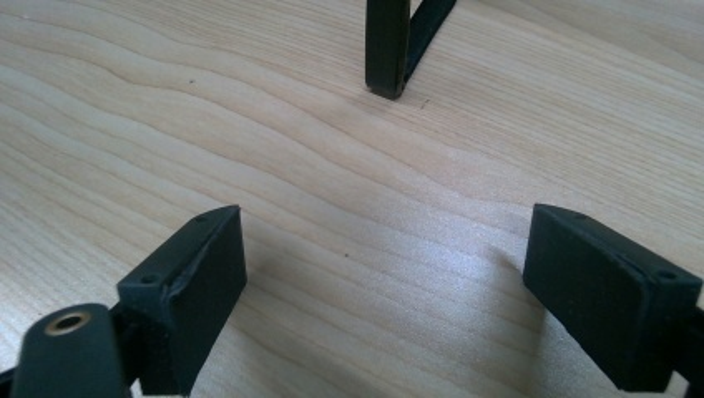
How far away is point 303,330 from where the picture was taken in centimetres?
8.0

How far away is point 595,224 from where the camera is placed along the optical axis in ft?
0.219

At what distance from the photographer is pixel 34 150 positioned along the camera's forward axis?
0.102 m

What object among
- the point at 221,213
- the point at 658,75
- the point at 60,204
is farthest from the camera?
the point at 658,75

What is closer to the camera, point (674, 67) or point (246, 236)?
point (246, 236)

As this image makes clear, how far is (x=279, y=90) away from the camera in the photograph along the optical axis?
113 millimetres

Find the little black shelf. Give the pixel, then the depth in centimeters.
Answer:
(387,50), 9.5 centimeters

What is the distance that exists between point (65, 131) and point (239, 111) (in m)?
0.051

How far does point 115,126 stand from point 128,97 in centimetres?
1.2

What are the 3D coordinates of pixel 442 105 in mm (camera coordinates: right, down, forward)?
(28, -29, 110)

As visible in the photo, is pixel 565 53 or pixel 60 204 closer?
pixel 60 204

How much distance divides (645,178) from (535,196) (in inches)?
1.26

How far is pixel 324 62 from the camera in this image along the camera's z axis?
119 mm

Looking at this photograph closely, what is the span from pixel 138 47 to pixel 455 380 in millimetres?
139

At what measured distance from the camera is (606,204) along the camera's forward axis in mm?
94

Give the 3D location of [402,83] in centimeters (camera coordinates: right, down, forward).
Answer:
(1.6, -3.5, 10.8)

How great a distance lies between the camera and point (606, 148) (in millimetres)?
103

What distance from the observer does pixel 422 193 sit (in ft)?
0.314
